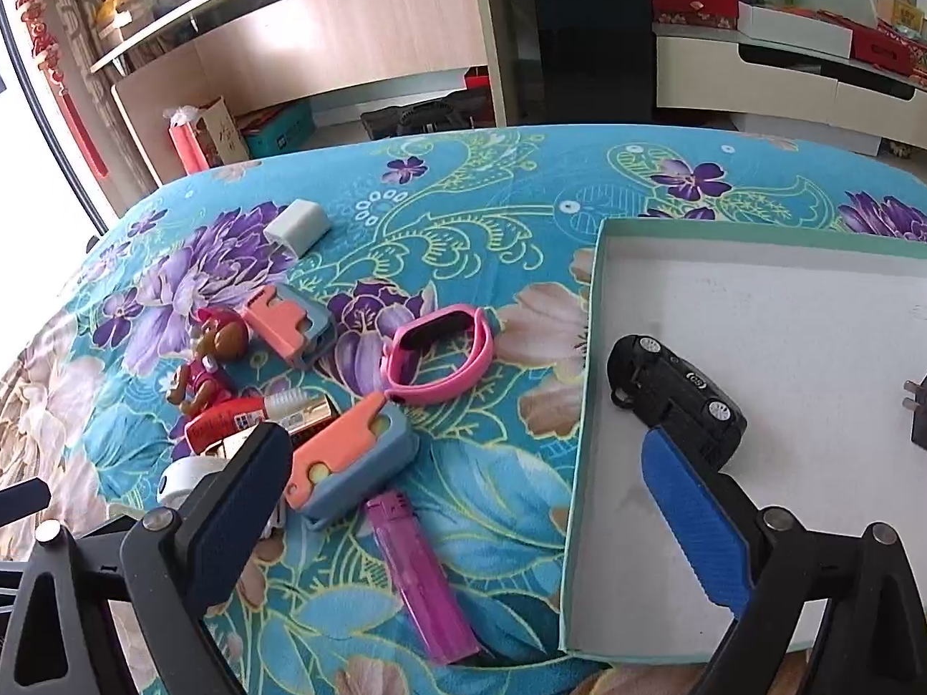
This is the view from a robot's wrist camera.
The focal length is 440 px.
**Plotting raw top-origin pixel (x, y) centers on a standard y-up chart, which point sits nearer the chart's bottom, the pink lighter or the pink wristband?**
the pink wristband

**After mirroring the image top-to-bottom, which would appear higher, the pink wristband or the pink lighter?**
the pink lighter

